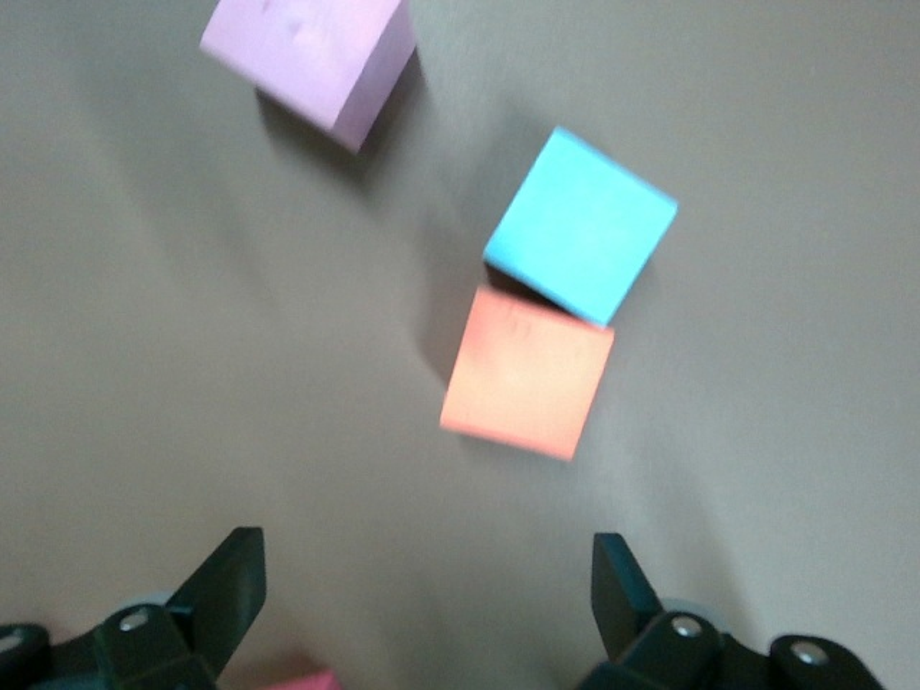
Operator: In image terms, which way, left or right, should the gripper shift to go from the loose orange block at pixel [528, 374] over to the pink block at pixel [309, 59]?
Robot: Left
Operator: Turn the picture a full 360 degrees. Is the light blue block at pixel [580, 224] now to the left or right of the pink block at pixel [309, 59]?
Robot: Right
Operator: If the picture loses rows of pixels from its top, does the pink block at pixel [309, 59] outlast the loose orange block at pixel [528, 374]?
Robot: No
